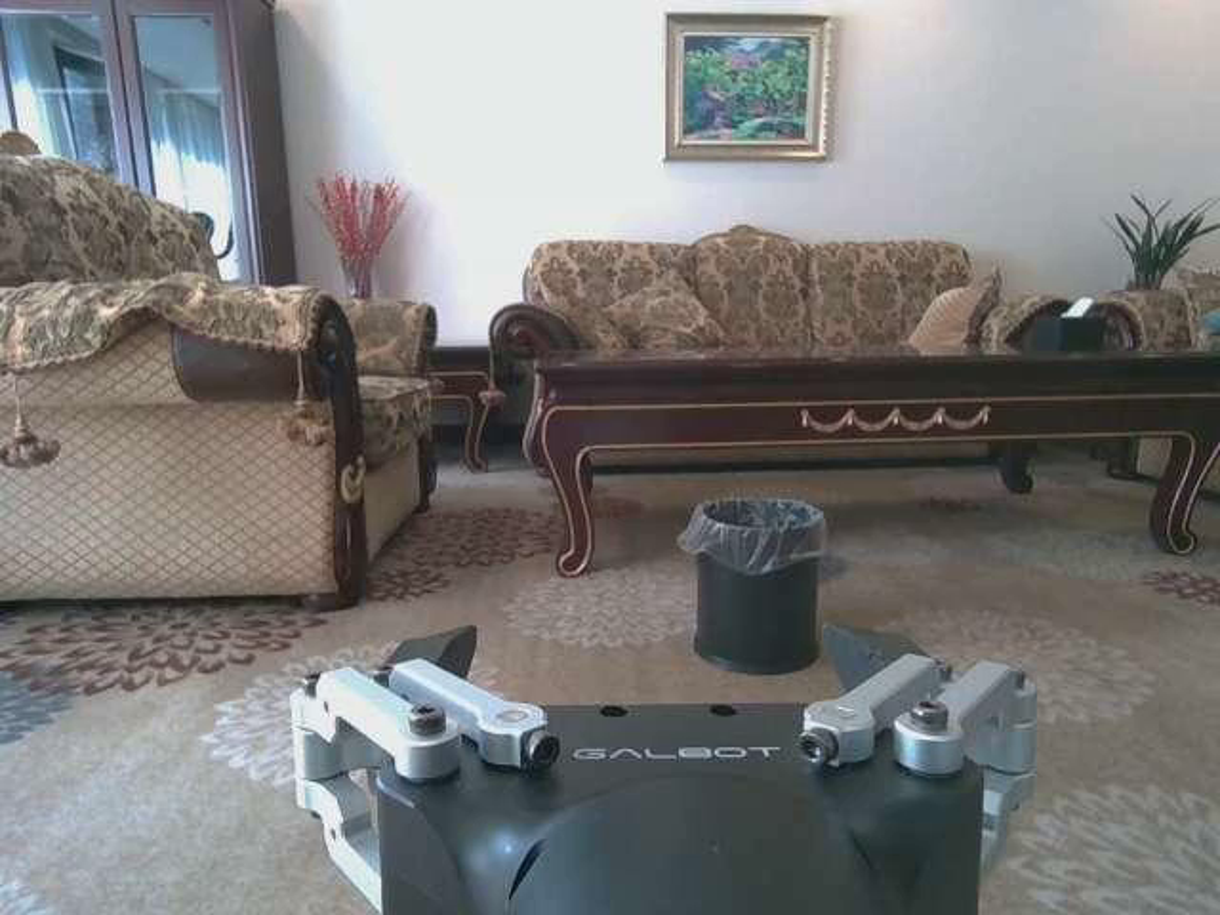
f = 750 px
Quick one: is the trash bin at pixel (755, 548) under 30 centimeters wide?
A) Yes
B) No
A)

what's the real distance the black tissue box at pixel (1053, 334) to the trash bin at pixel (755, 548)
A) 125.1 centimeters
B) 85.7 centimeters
A)

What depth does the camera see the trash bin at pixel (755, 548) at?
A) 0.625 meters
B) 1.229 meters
B)

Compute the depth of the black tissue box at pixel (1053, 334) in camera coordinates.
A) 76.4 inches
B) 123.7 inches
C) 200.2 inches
A)

